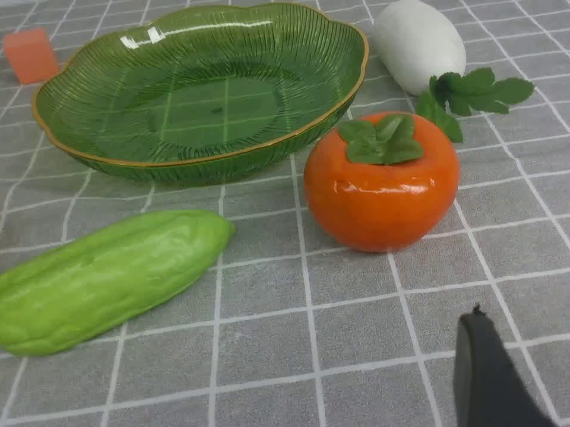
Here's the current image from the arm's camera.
Operator: Can you tell me which is farther away, the spot at column 141, row 228 or the spot at column 243, row 199?
Robot: Between the spot at column 141, row 228 and the spot at column 243, row 199, the more distant from the lens is the spot at column 243, row 199.
Operator: Can you tell me which is farther away, the spot at column 219, row 245 or the spot at column 329, row 372?
Robot: Between the spot at column 219, row 245 and the spot at column 329, row 372, the more distant from the lens is the spot at column 219, row 245.
Operator: Can you tell me which is farther away, the spot at column 88, row 95 or the spot at column 485, row 183?
Robot: Between the spot at column 88, row 95 and the spot at column 485, row 183, the more distant from the lens is the spot at column 88, row 95.
Operator: Give the depth of the spot at column 211, row 330 relative to the camera. In inches, please. Roughly is fine.
Robot: In camera coordinates, the spot at column 211, row 330 has a depth of 11 inches.
